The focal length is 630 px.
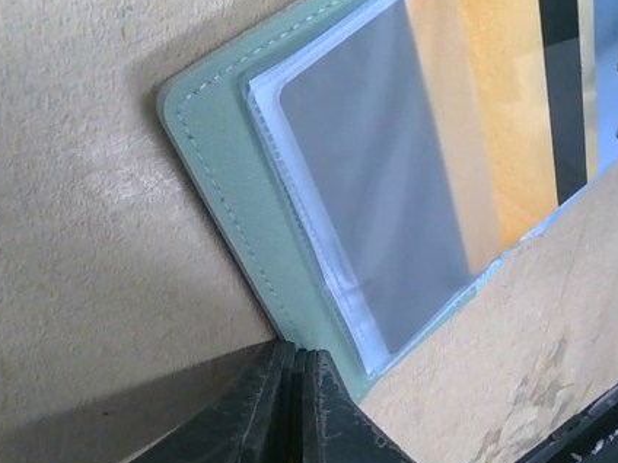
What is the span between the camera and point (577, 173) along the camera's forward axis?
0.644ft

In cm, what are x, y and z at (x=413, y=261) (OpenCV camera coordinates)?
(2.7, 0.8, 16.3)

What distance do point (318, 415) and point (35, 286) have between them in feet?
0.178

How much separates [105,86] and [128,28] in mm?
10

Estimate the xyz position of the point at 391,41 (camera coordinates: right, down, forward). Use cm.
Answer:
(1.7, -4.0, 13.4)

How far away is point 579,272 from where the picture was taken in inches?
9.33

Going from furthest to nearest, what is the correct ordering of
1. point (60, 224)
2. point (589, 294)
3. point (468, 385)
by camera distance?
point (589, 294) > point (468, 385) > point (60, 224)

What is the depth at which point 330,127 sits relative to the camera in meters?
0.132

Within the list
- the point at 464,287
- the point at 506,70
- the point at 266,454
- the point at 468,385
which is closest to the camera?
the point at 266,454

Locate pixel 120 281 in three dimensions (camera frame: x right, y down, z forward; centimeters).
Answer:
(-3.6, 1.0, 11.9)

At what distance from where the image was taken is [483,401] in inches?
8.91

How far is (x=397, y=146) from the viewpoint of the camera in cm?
14.5

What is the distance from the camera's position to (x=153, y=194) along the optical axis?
0.386 feet

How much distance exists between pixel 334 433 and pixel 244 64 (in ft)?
0.220

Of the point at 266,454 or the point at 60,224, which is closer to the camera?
the point at 266,454

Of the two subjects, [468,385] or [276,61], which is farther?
[468,385]

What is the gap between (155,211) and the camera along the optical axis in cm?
11.9

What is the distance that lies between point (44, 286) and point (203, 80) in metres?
0.046

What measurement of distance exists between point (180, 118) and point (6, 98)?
2.8 cm

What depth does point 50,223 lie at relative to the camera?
0.354ft

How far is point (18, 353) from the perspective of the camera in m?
0.112

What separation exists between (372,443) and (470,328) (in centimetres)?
12.5
